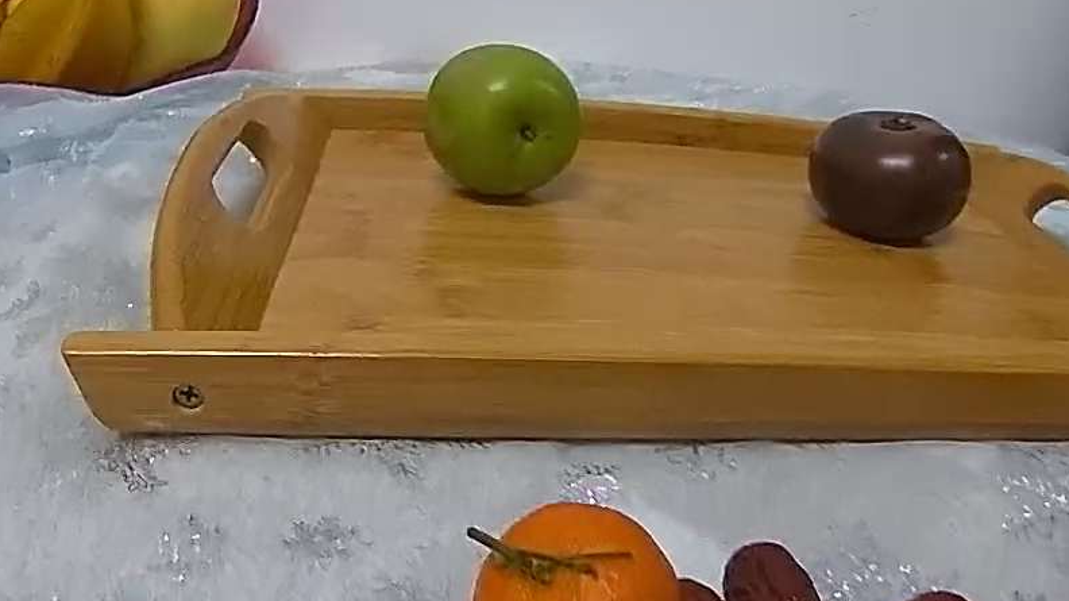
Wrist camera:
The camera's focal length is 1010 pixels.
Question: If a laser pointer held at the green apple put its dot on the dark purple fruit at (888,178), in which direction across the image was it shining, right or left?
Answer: right

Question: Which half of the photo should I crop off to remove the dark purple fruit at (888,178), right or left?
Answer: right

